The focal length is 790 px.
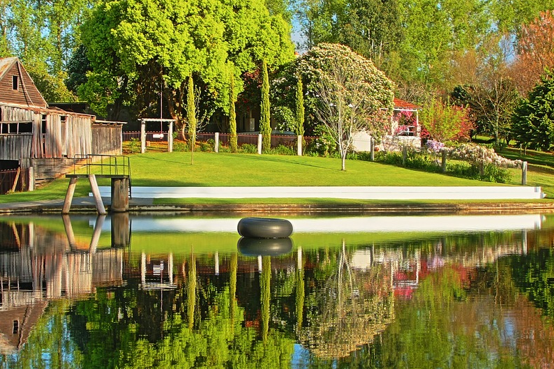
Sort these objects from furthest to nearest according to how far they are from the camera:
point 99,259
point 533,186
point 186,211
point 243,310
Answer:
point 533,186 → point 186,211 → point 99,259 → point 243,310

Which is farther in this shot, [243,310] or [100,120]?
[100,120]

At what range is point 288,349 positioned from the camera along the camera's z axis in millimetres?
10264

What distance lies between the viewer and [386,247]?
2167 centimetres

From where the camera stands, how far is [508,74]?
77.4m

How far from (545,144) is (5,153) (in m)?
38.6

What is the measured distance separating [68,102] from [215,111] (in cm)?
1402

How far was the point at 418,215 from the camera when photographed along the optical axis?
1406 inches

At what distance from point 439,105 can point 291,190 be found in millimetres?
27962

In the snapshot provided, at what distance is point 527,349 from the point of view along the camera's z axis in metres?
10.4

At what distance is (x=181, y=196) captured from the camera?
38149 millimetres

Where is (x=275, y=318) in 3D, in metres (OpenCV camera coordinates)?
(-0.02, 2.06, 12.16)

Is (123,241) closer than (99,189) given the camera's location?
Yes

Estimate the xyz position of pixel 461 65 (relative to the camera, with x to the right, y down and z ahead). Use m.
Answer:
(18.56, -11.94, 79.77)

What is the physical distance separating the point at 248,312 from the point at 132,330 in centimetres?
206

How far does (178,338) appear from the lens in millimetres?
10762

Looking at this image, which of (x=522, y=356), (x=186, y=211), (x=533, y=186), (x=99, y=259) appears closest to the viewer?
(x=522, y=356)

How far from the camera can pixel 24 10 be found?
71.6 meters

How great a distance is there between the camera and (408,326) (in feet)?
38.0

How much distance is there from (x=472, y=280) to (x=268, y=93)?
43.9 meters

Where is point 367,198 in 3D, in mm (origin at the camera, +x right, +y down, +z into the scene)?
(4514, 697, 39585)

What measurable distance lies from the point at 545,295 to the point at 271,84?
4758cm

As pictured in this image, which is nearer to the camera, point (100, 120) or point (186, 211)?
point (186, 211)
